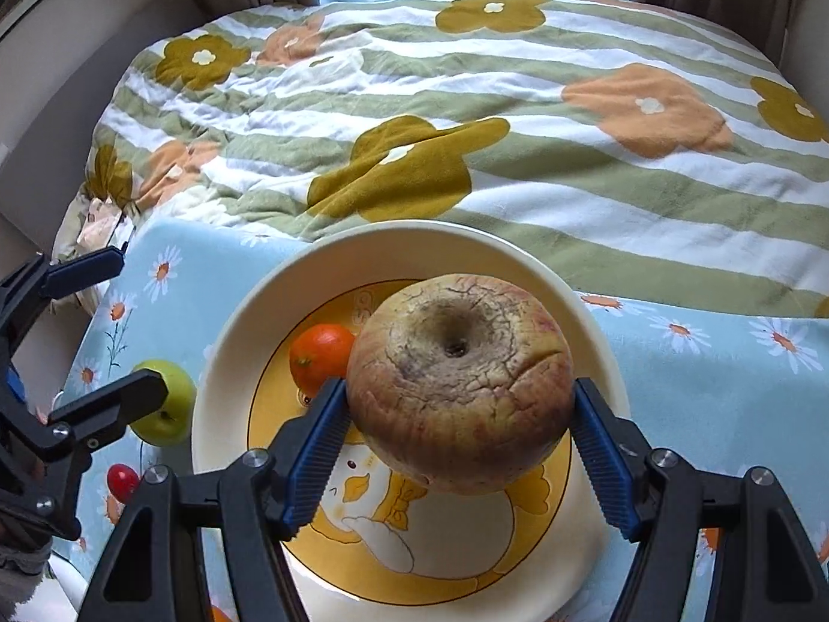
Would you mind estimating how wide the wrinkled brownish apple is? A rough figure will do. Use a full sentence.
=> For the wrinkled brownish apple, the width is 6 cm.
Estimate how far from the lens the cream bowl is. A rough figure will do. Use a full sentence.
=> Relative to the camera, the cream bowl sits at a depth of 17 cm.
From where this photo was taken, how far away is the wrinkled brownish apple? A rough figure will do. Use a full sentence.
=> The image puts the wrinkled brownish apple at a depth of 9 cm.
